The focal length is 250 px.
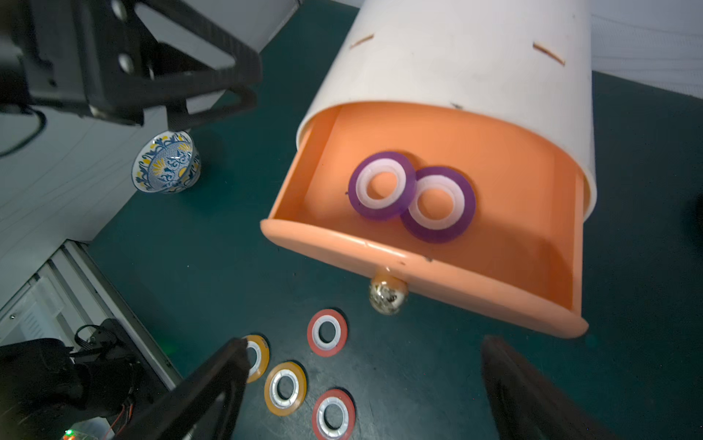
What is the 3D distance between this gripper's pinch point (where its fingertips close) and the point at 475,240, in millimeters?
114

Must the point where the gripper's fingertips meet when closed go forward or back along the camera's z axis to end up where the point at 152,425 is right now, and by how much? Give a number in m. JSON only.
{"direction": "back", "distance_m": 0.038}

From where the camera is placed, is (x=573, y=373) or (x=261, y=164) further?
(x=261, y=164)

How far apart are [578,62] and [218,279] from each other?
1.545 ft

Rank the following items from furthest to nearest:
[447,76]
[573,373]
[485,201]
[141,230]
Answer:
[141,230] > [573,373] > [485,201] > [447,76]

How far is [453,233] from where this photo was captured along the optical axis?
0.552 ft

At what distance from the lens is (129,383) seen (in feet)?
1.098

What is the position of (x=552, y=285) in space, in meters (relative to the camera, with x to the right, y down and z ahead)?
(0.118, 0.038, 0.148)

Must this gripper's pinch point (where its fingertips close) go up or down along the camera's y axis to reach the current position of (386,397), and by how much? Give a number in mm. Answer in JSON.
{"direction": "down", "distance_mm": 154}

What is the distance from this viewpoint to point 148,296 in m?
0.404

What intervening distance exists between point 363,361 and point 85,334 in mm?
455

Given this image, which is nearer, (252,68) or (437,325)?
(252,68)

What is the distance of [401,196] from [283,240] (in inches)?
3.36

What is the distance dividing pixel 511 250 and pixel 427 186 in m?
0.068

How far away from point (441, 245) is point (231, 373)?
0.139 m

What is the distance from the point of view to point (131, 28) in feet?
0.396

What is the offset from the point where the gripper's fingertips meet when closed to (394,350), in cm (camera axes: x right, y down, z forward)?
(4.6, 10.9, 22.2)

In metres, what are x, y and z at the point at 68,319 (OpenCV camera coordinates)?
(-0.483, 0.161, 0.415)

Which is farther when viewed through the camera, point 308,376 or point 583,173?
point 308,376

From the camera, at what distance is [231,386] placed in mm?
85

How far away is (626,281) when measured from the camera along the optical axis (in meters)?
0.301

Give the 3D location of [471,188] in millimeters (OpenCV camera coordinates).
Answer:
(82, -18, 174)

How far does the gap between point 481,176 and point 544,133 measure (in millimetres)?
61

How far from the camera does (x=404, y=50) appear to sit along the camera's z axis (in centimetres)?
15.0

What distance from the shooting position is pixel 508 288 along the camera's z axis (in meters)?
0.109

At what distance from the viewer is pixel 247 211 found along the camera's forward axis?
0.433 metres

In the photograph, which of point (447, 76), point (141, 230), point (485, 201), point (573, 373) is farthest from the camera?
point (141, 230)
